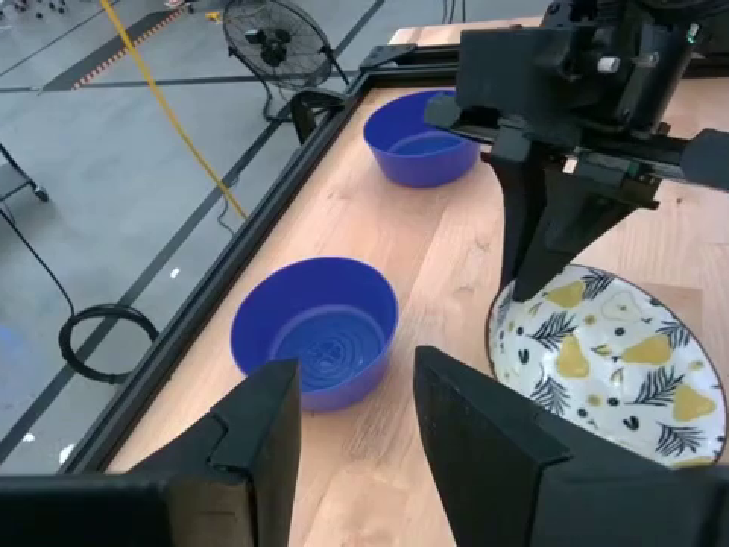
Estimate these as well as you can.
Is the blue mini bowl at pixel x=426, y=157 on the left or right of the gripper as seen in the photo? right
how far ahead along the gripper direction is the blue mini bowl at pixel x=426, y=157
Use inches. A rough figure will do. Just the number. 14
